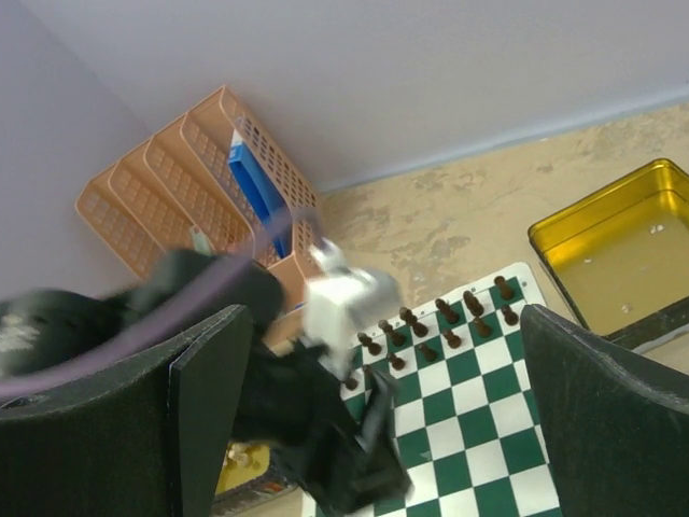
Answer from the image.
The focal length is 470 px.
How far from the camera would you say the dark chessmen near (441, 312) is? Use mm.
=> 556 millimetres.
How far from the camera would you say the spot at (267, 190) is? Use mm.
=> 760 millimetres.
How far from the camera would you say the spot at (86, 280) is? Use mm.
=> 865 millimetres.
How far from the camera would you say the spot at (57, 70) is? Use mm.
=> 871 millimetres.
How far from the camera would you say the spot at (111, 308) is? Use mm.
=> 284 millimetres.
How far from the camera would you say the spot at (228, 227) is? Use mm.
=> 918 millimetres.
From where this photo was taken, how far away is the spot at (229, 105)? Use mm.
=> 782 millimetres.
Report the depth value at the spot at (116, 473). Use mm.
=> 79 millimetres.
